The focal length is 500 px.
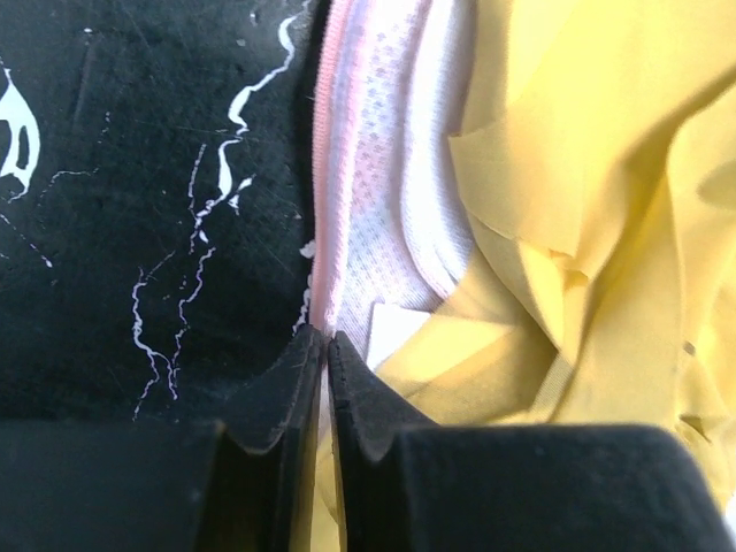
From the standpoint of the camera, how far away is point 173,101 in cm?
12.9

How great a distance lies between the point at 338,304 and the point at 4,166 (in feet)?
0.326

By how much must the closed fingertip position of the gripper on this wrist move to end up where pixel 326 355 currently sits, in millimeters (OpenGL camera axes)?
(1, -5, -2)

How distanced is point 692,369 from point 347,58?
12.4cm

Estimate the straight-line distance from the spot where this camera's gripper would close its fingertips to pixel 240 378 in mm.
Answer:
35

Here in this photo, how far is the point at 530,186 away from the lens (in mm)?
120

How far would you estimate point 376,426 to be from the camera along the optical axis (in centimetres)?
7.8

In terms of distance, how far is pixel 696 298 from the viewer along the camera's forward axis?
0.141m

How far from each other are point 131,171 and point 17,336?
0.063 meters

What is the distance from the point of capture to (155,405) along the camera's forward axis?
0.159m

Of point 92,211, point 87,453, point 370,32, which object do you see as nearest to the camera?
point 87,453

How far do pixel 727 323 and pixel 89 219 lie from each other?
182 mm

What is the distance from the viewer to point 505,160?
4.62 inches

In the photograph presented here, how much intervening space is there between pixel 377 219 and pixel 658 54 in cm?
7.7

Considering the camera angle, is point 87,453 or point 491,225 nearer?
point 87,453

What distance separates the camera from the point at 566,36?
109 mm

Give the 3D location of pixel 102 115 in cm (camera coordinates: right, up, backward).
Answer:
(-7.0, 4.3, -12.7)

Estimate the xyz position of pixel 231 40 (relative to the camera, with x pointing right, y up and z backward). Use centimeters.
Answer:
(-3.6, 6.1, -12.7)

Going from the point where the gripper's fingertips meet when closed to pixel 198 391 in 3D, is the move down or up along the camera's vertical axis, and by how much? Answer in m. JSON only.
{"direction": "down", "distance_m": 0.019}

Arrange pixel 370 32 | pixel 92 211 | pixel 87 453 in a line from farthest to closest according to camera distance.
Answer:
pixel 92 211, pixel 370 32, pixel 87 453

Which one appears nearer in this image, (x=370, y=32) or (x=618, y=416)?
(x=370, y=32)

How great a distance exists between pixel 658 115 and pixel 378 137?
7.1 cm

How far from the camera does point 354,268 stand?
0.477 feet

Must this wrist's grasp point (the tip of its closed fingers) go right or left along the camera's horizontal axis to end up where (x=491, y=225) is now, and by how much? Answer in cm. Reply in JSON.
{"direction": "right", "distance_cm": 4.5}

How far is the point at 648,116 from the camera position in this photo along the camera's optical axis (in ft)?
0.430

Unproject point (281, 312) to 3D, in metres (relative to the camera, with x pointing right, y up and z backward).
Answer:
(-0.028, -0.011, -0.156)
